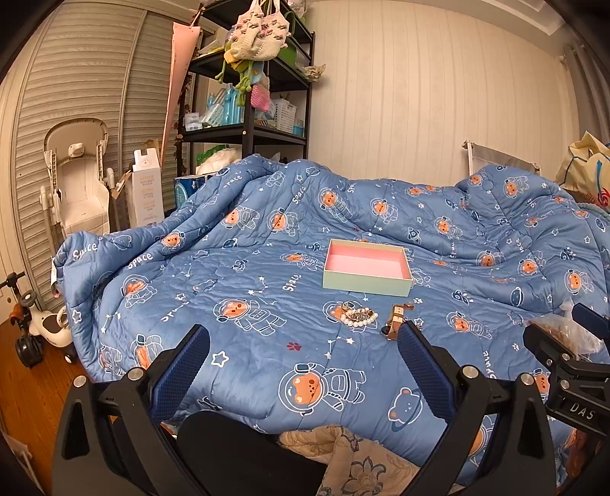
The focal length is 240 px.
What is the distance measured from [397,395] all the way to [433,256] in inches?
23.41

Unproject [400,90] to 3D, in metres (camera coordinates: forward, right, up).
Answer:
(1.214, 0.666, 1.155)

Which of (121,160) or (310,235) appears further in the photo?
(121,160)

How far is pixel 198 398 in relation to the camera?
26.5cm

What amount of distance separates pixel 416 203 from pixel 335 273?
0.521 metres

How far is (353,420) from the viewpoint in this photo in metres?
0.225

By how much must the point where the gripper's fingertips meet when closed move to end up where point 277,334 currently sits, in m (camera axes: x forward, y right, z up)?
(0.225, -0.042, -0.087)

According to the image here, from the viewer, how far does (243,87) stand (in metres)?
0.758

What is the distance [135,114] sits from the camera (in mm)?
1176

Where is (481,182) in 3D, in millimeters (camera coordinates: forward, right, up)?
(743, 749, 315)

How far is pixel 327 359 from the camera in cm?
31.3

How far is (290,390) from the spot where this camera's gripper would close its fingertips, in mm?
184

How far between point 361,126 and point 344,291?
1.381 metres

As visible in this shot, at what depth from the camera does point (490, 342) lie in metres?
0.329

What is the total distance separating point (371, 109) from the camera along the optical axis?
1346 millimetres

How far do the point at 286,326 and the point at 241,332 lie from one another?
75mm

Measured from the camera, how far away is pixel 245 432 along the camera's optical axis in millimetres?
233

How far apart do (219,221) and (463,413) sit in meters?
0.722

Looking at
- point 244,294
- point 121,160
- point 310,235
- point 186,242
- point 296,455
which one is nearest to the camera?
point 296,455

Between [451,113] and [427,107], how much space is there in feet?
0.585

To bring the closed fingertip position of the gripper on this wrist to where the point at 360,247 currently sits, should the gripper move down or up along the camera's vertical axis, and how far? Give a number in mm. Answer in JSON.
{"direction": "up", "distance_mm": 62}

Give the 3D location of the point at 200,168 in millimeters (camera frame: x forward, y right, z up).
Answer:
(992, -499, 427)

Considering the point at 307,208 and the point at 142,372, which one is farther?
the point at 307,208

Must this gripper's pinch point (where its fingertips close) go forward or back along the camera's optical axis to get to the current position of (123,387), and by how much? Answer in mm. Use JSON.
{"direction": "back", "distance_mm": 77}

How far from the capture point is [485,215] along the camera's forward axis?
0.737 metres

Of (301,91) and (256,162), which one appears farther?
(301,91)

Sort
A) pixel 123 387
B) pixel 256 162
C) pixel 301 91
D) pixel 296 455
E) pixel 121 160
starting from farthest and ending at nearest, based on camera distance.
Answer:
1. pixel 301 91
2. pixel 121 160
3. pixel 256 162
4. pixel 296 455
5. pixel 123 387
